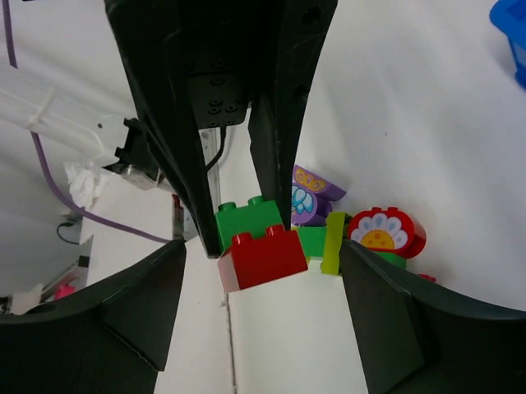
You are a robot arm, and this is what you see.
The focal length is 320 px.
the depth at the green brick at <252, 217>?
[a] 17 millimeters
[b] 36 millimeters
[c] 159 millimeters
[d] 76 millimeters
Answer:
c
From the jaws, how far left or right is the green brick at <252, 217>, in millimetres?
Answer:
5 millimeters left
